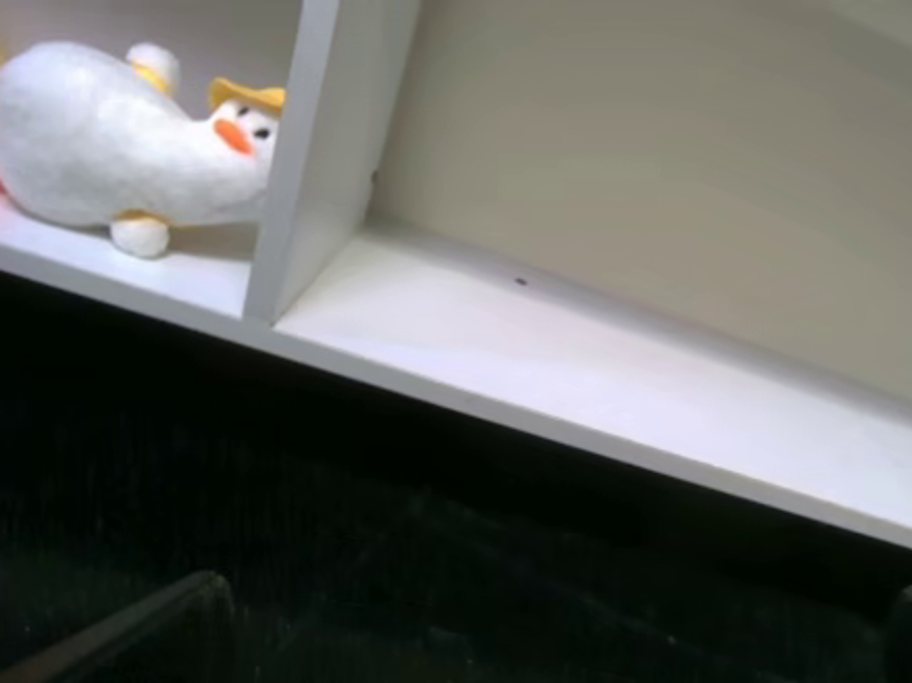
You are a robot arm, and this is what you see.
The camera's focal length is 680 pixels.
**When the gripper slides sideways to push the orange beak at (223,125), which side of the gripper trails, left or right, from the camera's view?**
right

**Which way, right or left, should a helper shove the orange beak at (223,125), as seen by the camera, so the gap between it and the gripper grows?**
left

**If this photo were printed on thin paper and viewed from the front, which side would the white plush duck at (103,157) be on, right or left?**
left

